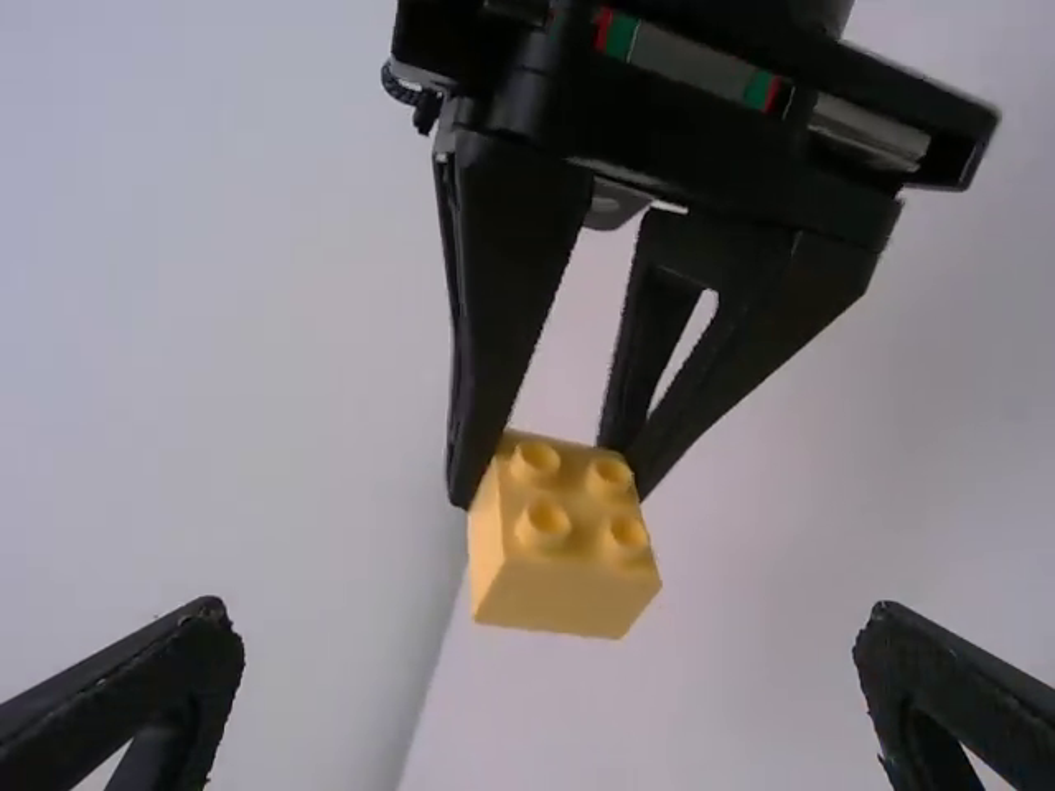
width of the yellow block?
Roughly 3.7 centimetres.
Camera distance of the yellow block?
Its depth is about 11.4 centimetres.
